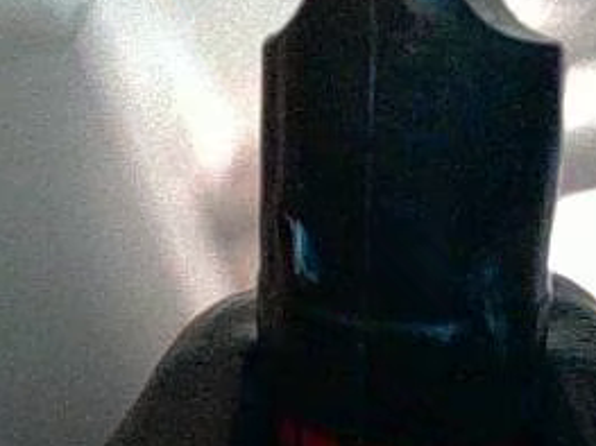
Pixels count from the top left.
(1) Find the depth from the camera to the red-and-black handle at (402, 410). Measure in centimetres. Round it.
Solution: Roughly 7 centimetres.
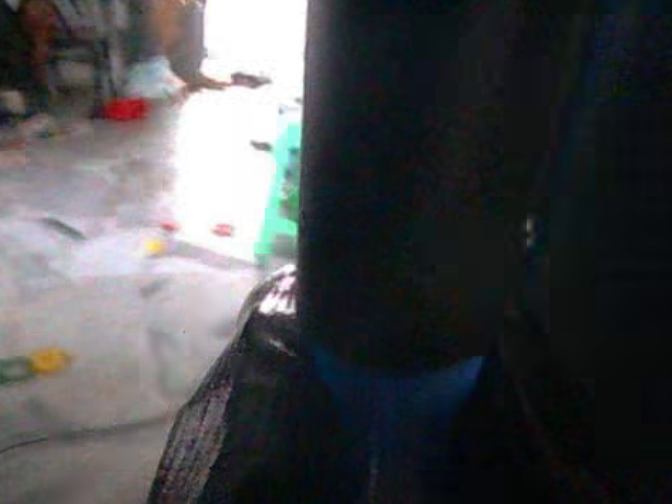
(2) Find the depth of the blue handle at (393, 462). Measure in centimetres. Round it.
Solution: Roughly 7 centimetres.
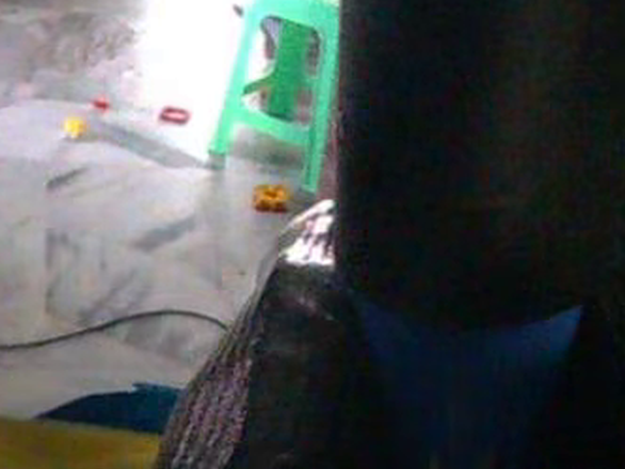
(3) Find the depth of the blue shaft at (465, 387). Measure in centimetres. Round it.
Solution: Roughly 7 centimetres.
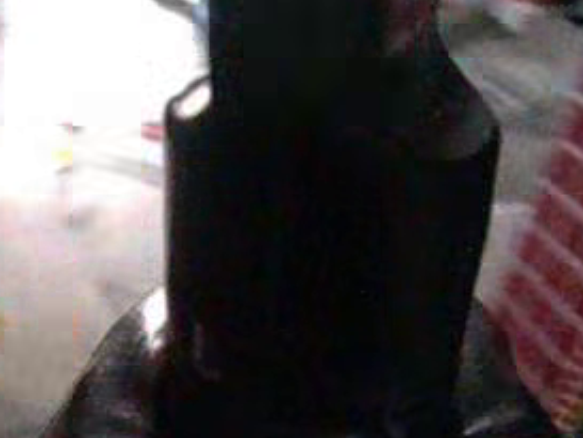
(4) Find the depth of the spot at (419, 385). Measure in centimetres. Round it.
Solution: Roughly 7 centimetres.
